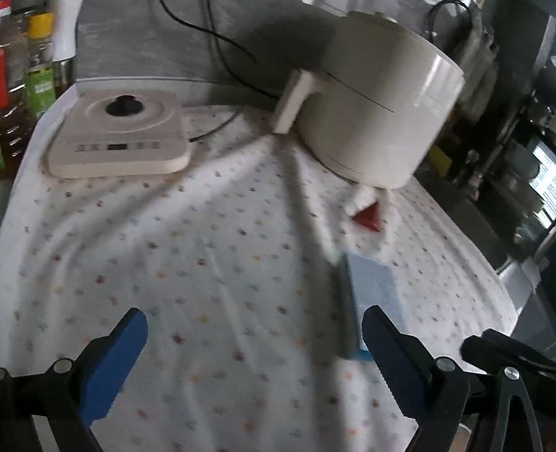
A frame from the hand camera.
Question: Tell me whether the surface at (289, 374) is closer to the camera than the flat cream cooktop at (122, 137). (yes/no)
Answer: Yes

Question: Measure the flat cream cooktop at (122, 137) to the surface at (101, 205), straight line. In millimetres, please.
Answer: About 100 mm

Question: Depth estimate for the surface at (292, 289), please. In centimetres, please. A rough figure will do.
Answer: About 24 cm

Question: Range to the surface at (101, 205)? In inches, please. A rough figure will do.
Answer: About 9 in

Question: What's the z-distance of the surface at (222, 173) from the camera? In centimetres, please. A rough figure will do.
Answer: About 31 cm

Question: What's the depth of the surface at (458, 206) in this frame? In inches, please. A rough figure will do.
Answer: About 27 in

